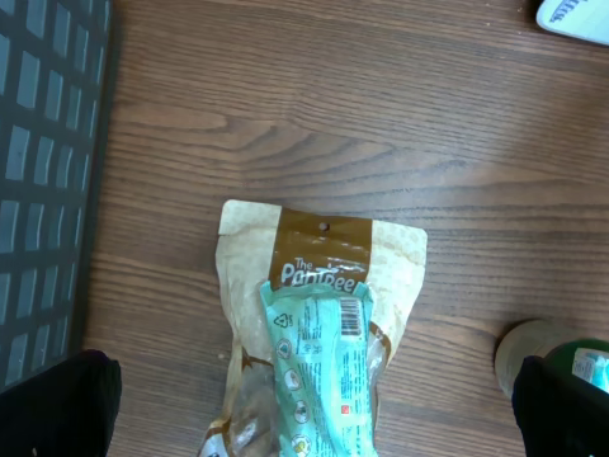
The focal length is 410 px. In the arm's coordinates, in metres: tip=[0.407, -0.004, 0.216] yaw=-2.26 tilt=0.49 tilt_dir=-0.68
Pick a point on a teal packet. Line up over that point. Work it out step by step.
Teal packet: at (317, 316)
Spot straight below the gripper: (311, 290)
Error right in the image ~ 0.003 m
Error up in the image ~ -0.017 m
Image right, in the arm's axes = (cos(yaw), sin(yaw)) = (cos(-2.26), sin(-2.26)) = (-0.636, -0.772)
Image up, in the arm's axes = (-sin(yaw), cos(yaw)) = (0.772, -0.636)
Move = error right * image right + error up * image up = 0.003 * (-0.636, -0.772) + (-0.017) * (0.772, -0.636) = (-0.015, 0.008) m
Goal = tip + move = (0.407, -0.004) + (-0.015, 0.008) = (0.392, 0.004) m
Length of the move = sqrt((-0.015)**2 + 0.008**2) = 0.017 m
Lined up before moving (within 0.02 m)? 0.017 < 0.02, so yes
